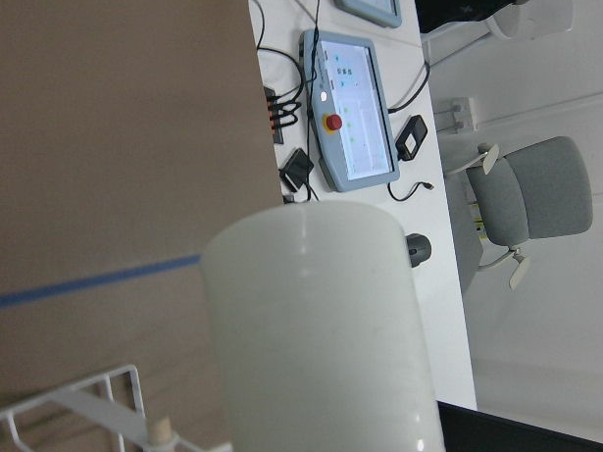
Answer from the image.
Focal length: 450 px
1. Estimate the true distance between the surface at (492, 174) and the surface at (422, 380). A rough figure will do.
About 197 cm, straight-line.
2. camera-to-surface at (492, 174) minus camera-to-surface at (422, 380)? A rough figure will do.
It's 179 cm farther away.
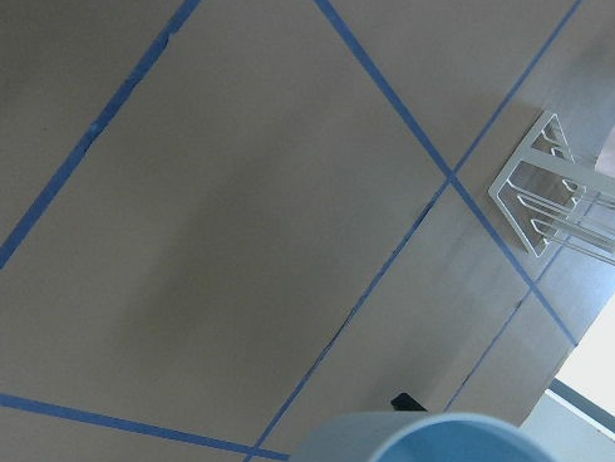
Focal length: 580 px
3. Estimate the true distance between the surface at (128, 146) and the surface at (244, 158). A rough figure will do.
About 10 cm, straight-line.
